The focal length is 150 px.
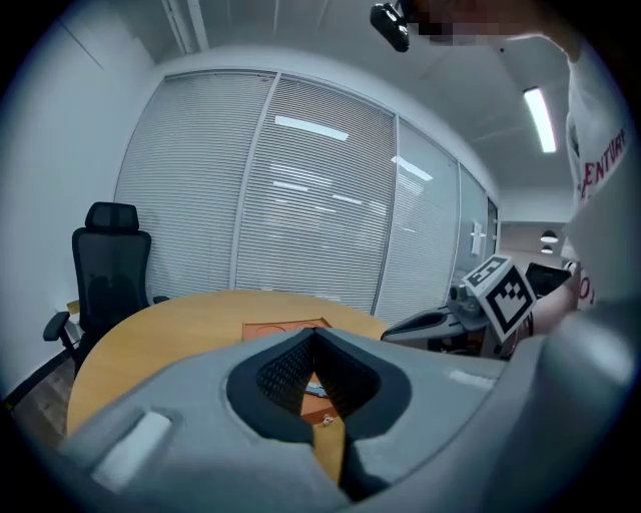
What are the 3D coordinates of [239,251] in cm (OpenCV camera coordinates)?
(-49.4, -1.8, 87.6)

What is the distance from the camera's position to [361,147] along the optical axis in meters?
1.004

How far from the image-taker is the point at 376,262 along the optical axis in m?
1.151

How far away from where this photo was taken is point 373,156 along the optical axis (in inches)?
40.91

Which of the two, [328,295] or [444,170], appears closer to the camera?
[328,295]

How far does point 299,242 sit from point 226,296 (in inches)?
20.95

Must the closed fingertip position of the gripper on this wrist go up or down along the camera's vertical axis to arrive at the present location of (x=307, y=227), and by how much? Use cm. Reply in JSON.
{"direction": "up", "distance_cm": 23.0}

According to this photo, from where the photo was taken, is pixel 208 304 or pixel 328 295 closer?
pixel 208 304

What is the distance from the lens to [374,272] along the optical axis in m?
1.158

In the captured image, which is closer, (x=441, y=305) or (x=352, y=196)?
(x=352, y=196)

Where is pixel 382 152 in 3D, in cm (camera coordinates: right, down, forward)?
(51.6, -84.4, 105.6)

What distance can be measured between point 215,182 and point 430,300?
217.9cm

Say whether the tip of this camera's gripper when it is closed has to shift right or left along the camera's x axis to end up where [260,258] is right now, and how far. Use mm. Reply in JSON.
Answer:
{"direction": "left", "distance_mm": 377}

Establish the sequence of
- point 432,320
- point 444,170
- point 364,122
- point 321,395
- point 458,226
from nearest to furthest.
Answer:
1. point 432,320
2. point 321,395
3. point 364,122
4. point 444,170
5. point 458,226

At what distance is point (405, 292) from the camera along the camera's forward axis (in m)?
1.275

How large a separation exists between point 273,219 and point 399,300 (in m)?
1.250

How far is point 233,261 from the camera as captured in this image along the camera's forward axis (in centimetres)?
85.9

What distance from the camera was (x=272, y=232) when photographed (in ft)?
3.014

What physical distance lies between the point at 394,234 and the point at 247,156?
3.983ft

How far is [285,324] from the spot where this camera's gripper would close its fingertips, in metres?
0.339

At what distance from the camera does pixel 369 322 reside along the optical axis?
0.632 metres

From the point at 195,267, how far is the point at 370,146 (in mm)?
1537

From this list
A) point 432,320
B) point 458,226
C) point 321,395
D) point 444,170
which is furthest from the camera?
point 458,226

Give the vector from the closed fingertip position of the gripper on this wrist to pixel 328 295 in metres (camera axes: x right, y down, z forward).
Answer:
(0.054, 0.238, 0.961)

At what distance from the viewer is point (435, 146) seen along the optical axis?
1224mm

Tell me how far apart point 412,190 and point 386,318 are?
46.24 inches

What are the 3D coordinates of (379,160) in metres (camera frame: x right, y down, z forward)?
(0.480, -0.759, 1.056)
